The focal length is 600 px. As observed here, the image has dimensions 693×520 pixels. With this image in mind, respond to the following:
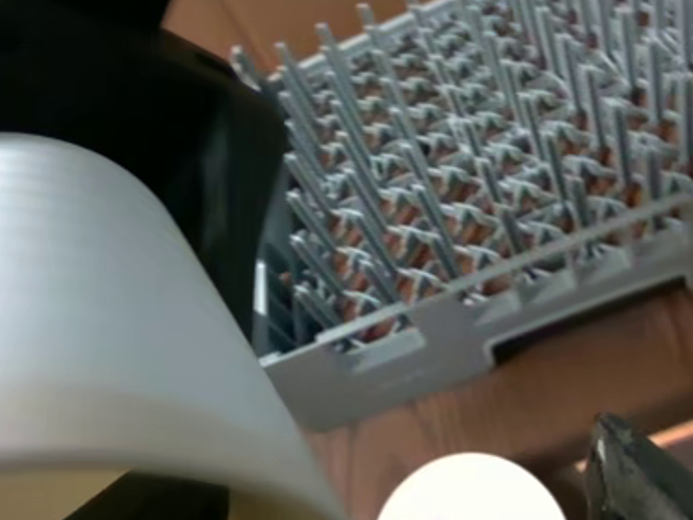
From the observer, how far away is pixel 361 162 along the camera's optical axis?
60.2cm

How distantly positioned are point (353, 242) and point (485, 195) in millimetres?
133

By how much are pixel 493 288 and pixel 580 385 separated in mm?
94

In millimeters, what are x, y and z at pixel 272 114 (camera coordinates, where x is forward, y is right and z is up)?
(158, -19, 38)

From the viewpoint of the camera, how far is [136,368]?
0.068 meters

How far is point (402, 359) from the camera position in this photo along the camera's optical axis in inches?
16.86

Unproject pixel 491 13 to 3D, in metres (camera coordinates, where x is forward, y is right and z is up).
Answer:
(0.689, 0.171, 0.290)

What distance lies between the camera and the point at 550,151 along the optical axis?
502 millimetres

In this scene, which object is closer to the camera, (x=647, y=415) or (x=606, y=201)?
(x=647, y=415)

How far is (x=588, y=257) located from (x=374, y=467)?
217 mm

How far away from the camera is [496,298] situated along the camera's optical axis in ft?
1.291

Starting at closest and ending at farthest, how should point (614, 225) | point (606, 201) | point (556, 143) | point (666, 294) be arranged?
point (614, 225) < point (666, 294) < point (606, 201) < point (556, 143)

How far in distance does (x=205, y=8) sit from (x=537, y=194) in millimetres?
500

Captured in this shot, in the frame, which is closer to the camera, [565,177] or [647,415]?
[647,415]

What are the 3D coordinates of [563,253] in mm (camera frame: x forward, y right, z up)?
(380, 141, 4)

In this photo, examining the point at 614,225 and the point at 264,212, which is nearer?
the point at 264,212

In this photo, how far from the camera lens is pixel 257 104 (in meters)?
0.155

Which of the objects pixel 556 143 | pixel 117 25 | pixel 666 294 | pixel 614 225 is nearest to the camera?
pixel 117 25

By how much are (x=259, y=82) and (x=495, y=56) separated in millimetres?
272

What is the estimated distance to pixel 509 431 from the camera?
41.6 centimetres

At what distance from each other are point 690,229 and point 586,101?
202mm

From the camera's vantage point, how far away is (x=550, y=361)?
433 mm

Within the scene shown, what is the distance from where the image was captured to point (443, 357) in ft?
1.416
